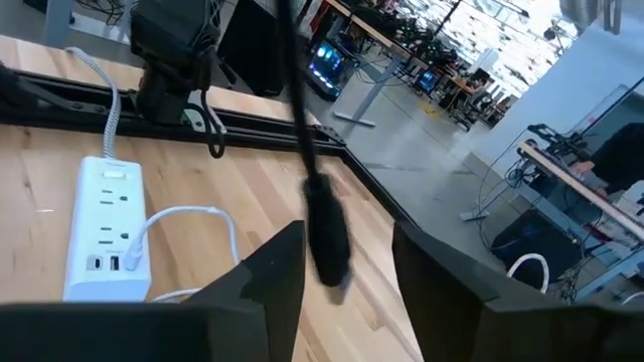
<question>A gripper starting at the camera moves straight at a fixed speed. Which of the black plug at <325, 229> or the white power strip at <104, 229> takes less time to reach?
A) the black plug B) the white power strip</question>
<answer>A) the black plug</answer>
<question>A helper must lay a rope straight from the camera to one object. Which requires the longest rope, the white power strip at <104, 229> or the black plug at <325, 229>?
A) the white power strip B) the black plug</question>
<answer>A) the white power strip</answer>
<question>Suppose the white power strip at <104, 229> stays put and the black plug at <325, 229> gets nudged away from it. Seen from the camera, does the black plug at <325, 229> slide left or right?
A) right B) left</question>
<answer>A) right</answer>
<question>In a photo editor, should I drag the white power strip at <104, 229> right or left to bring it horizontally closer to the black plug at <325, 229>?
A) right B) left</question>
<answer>A) right</answer>
